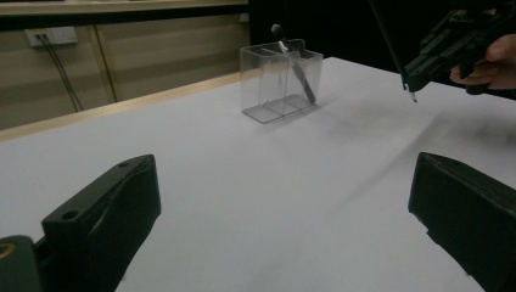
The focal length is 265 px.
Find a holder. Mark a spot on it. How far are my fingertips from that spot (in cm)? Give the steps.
Where the fingertips would meet: at (280, 163), depth ≈ 11.4 cm
Holder: at (280, 79), depth ≈ 37.9 cm
Forward = object depth − fingertip depth = 37.9 − 11.4 = 26.5 cm
Right of the fingertips ≈ 2.2 cm
Down from the fingertips ≈ -10.3 cm
Distance = √(forward² + right² + down²) = √(26.5² + 2.2² + (-10.3)²) = 28.5 cm
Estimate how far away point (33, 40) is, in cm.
108.2
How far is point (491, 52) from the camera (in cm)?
27.4
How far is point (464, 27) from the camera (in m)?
0.301
